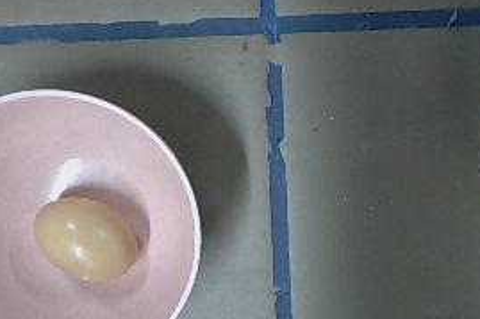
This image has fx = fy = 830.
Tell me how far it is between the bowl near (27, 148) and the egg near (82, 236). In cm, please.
Around 6.3 centimetres.
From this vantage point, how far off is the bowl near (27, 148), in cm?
Around 46.7 centimetres.
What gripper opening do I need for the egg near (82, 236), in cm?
5.3 centimetres
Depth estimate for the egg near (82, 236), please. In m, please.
I'd say 0.449 metres.
